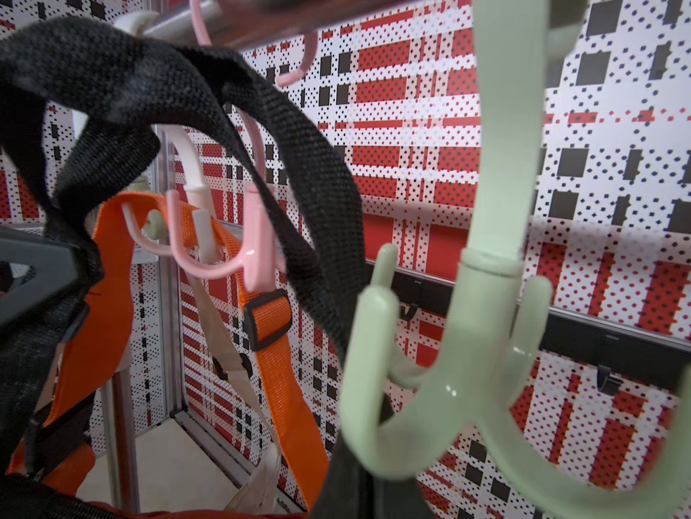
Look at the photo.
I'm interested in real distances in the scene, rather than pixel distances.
point (x=679, y=353) / point (x=674, y=196) distance: 10.8 centimetres
range to point (x=674, y=196): 20.2 centimetres
point (x=178, y=374) depth (from camera): 76.3 centimetres
point (x=29, y=344) depth (from camera): 14.6 centimetres
